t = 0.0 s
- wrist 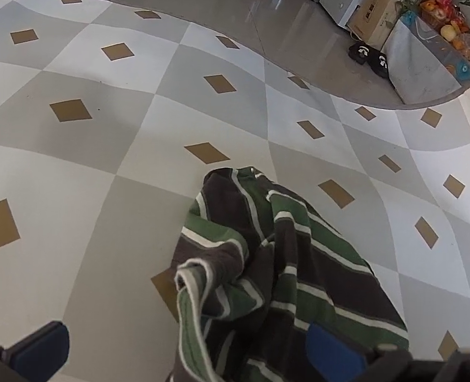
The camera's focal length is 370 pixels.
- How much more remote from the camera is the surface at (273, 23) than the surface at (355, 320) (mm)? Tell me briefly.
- Just about 1639 millimeters.
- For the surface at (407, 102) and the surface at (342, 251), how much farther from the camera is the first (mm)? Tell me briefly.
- Roughly 1411 millimeters farther from the camera.
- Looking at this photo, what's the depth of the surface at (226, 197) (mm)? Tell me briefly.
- Somewhere near 332 millimeters.
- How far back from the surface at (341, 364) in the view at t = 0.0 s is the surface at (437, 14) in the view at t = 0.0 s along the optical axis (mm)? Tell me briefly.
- The surface at (437, 14) in the view at t = 0.0 s is farther by 1569 millimeters.
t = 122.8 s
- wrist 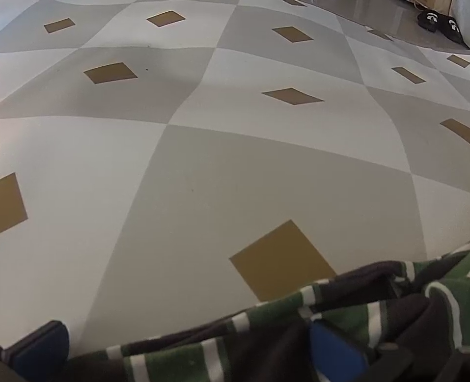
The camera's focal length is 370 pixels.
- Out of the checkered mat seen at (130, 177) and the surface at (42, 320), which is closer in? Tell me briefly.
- The surface at (42, 320) is closer to the camera.
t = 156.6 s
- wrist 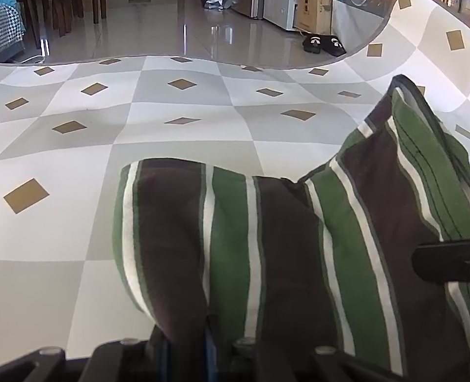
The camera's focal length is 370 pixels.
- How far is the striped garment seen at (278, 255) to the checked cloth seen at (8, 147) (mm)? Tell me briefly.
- That's roughly 447 millimeters.
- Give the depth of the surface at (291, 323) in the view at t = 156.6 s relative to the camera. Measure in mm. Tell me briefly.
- It's 164 millimeters away.
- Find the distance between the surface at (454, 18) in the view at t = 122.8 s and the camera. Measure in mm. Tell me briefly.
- 1577 millimeters.
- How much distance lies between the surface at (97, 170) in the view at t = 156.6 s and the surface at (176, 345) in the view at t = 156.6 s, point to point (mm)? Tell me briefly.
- roughly 313 millimeters
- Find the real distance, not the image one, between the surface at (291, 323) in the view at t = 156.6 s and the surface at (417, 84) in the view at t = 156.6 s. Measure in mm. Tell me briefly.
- Just about 789 millimeters.
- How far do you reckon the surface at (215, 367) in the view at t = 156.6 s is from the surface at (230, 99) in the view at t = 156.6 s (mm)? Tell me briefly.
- Best guess: 597 millimeters.
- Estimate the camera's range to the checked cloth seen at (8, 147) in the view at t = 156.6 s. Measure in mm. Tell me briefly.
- It's roughly 453 millimeters from the lens.
